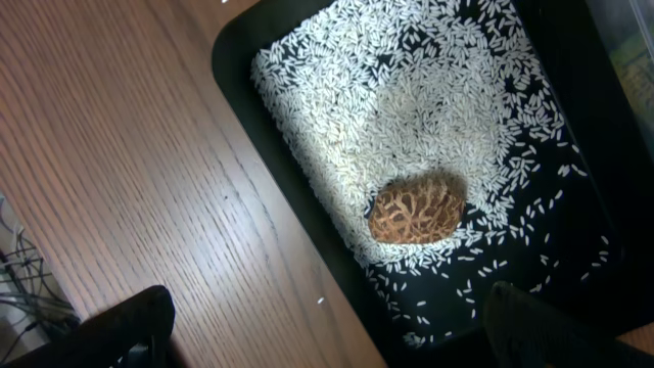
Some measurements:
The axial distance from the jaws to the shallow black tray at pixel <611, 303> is 3.7 inches.
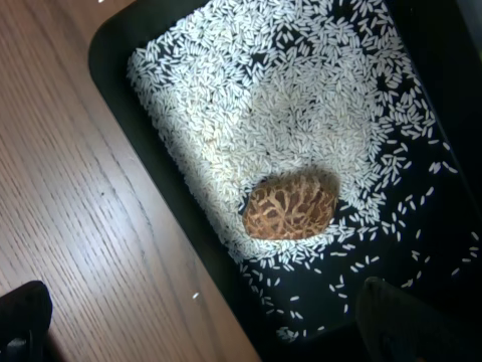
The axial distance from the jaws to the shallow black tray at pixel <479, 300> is 3.7 inches.
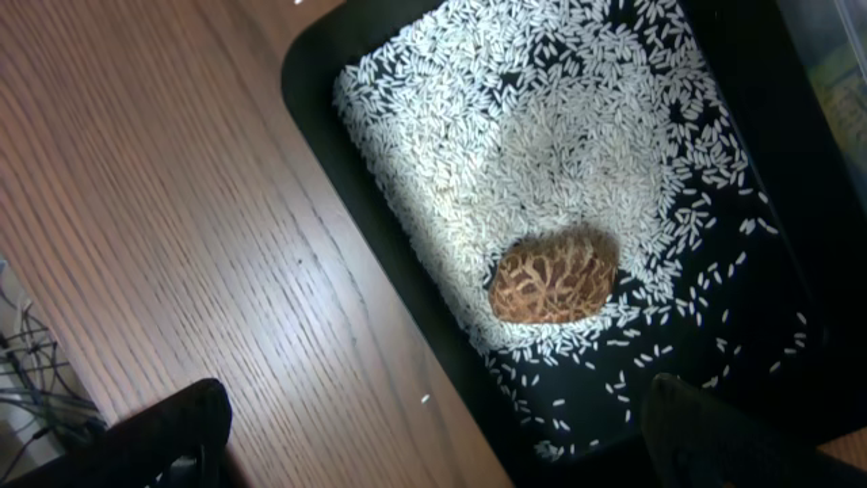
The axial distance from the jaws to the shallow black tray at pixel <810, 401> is 3.7 inches.
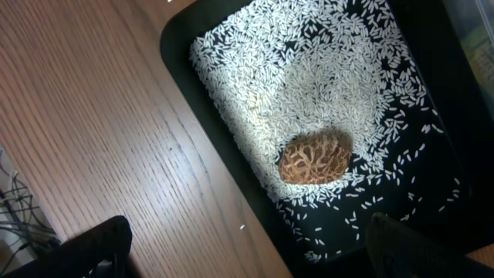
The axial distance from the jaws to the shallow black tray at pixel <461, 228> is 3.7 inches.
